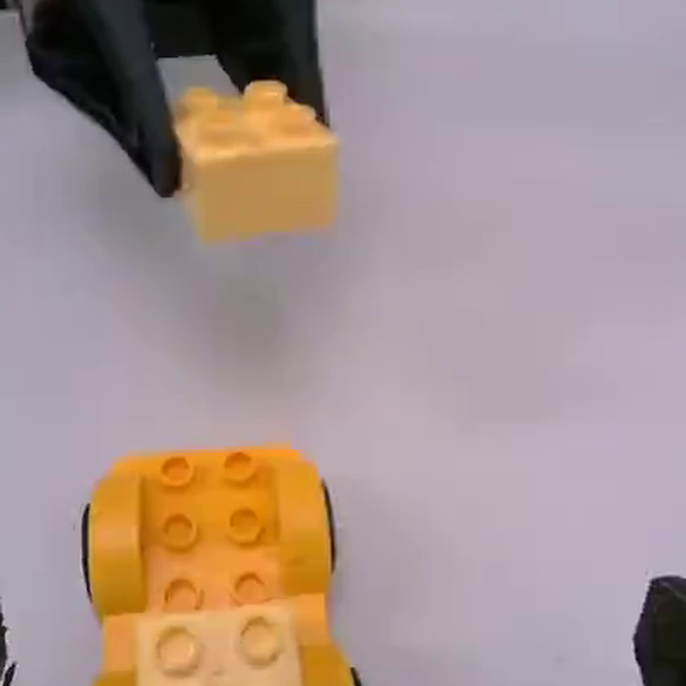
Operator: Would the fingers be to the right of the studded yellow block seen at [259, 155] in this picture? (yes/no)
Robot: yes
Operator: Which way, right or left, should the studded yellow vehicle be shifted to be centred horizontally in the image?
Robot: right
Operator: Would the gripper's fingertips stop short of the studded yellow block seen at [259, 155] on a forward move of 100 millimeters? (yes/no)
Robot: no
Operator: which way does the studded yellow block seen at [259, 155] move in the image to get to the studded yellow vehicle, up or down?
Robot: down
